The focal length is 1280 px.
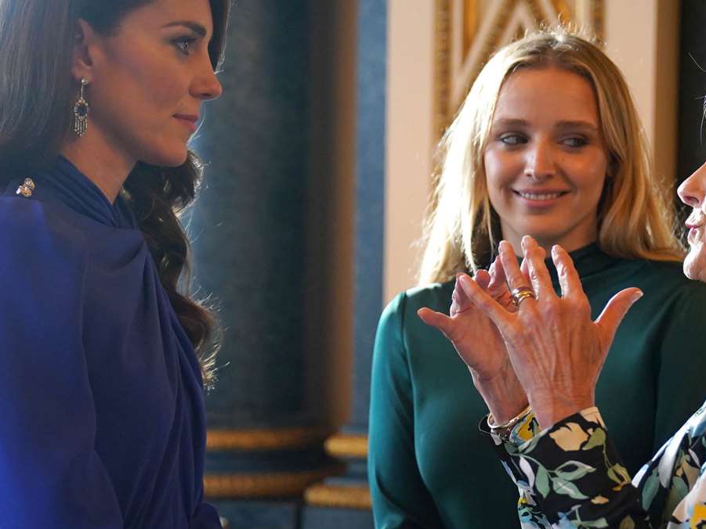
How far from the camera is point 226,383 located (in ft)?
13.3

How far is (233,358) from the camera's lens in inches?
159

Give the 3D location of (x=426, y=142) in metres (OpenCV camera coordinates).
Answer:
(0.22, -0.36, 3.80)

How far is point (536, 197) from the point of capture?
1961 millimetres

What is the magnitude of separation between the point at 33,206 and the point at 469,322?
51cm

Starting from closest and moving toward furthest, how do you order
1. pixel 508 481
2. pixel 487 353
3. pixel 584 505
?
pixel 584 505
pixel 487 353
pixel 508 481

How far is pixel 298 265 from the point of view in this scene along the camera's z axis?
409 centimetres

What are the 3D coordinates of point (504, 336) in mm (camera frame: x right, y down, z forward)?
(164, 78, 1388)

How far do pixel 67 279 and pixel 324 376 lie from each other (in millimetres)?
2991

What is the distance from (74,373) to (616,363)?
82cm

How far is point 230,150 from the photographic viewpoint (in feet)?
13.1

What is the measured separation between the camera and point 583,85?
1.99 meters

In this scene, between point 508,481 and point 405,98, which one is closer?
point 508,481

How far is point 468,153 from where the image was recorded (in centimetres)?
206

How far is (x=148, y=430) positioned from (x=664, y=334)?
78 centimetres

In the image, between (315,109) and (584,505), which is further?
(315,109)

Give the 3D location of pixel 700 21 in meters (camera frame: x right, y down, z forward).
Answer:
(0.99, -0.70, 3.64)

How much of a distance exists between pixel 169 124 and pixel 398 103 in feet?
7.68

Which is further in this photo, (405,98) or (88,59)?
(405,98)

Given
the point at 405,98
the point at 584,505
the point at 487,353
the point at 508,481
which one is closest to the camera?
the point at 584,505

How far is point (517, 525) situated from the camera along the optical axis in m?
1.80

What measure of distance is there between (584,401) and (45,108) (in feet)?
2.23

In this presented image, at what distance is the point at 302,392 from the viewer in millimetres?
4129
